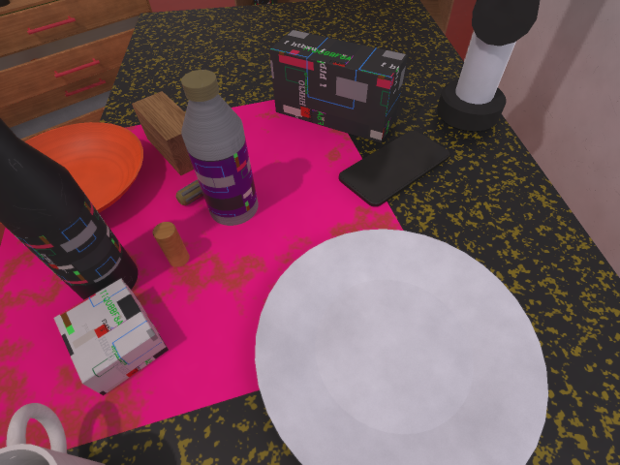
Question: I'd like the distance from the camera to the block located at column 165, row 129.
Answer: approximately 46.2 cm

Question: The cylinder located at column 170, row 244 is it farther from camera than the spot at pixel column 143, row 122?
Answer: no

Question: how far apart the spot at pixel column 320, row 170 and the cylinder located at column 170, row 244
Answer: approximately 21.6 cm

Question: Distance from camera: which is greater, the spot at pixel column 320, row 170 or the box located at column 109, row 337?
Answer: the spot at pixel column 320, row 170

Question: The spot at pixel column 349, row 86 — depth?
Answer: approximately 48.3 cm

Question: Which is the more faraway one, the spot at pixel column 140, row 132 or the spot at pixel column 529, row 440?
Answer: the spot at pixel column 140, row 132

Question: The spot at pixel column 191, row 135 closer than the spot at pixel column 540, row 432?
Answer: no

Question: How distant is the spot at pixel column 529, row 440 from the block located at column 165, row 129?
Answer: approximately 48.0 cm

